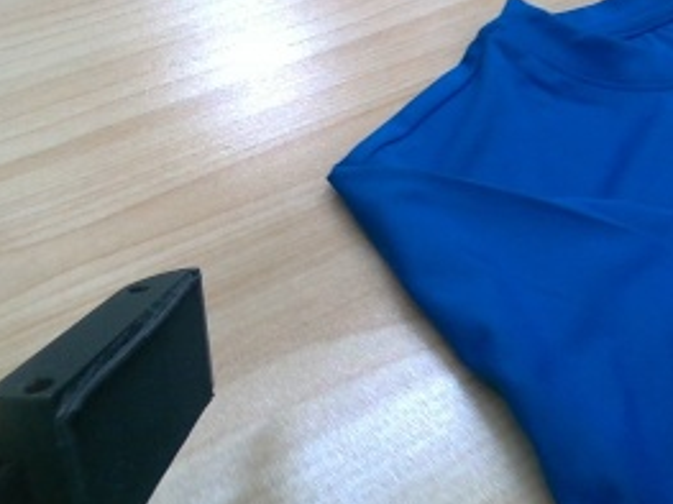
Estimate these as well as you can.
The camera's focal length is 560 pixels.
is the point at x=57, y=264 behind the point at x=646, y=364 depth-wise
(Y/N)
Y
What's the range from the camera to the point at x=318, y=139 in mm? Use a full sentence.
Along the camera's viewing axis, the point at x=318, y=139 is 181 mm out.
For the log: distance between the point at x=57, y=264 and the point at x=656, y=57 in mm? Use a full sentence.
A straight line from the point at x=57, y=264 to the point at x=656, y=57 would be 204 mm long.
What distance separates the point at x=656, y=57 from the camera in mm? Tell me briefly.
The point at x=656, y=57 is at a depth of 185 mm.
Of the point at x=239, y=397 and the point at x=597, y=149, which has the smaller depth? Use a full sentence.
Looking at the point at x=239, y=397 and the point at x=597, y=149, what sits nearer the lens is the point at x=239, y=397.
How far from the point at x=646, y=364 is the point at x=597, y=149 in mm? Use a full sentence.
distance from the point at x=597, y=149 to the point at x=646, y=364 is roughly 74 mm
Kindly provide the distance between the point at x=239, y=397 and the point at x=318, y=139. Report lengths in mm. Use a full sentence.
The straight-line distance between the point at x=239, y=397 and the point at x=318, y=139 is 86 mm.
